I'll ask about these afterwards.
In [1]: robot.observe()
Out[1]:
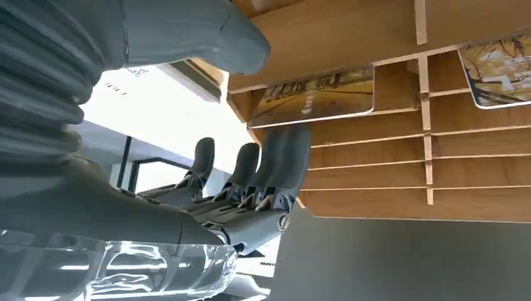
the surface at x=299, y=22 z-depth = 153mm
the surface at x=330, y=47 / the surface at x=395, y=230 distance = 242mm
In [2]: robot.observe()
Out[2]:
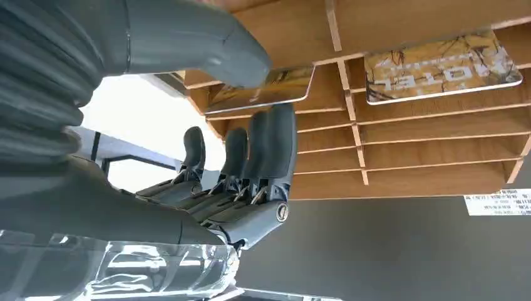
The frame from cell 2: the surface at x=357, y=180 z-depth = 244mm
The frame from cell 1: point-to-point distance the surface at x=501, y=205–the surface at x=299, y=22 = 182mm
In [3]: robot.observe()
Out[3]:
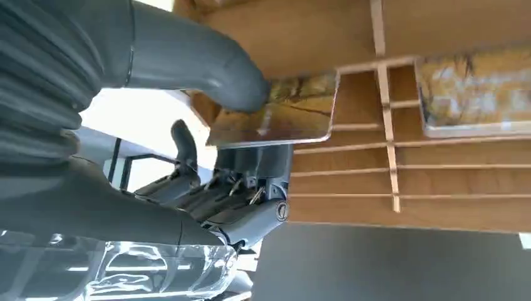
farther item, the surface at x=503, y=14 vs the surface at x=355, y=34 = the surface at x=355, y=34
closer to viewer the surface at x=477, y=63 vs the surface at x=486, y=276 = the surface at x=477, y=63
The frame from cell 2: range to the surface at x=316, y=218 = 348mm
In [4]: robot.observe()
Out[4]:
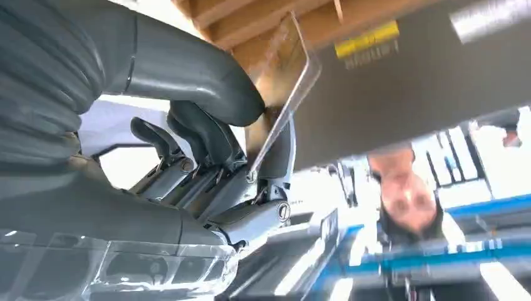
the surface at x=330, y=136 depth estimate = 314mm
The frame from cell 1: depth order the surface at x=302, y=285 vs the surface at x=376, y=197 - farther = the surface at x=302, y=285
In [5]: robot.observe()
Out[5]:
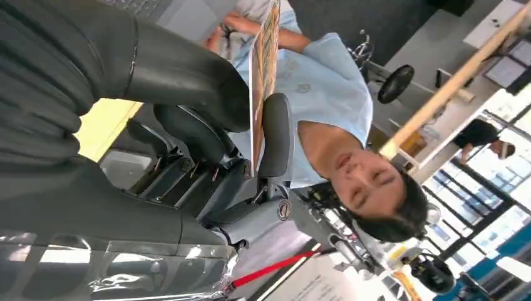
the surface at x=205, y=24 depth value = 550mm
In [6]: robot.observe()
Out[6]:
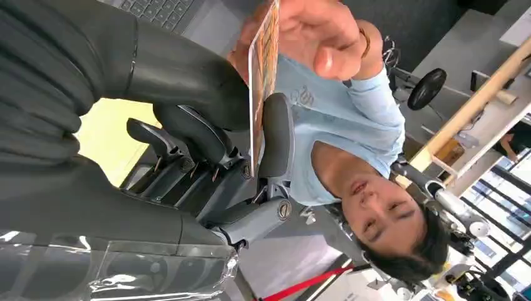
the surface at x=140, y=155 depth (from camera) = 628mm
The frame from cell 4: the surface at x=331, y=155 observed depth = 309mm
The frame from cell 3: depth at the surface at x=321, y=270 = 302mm
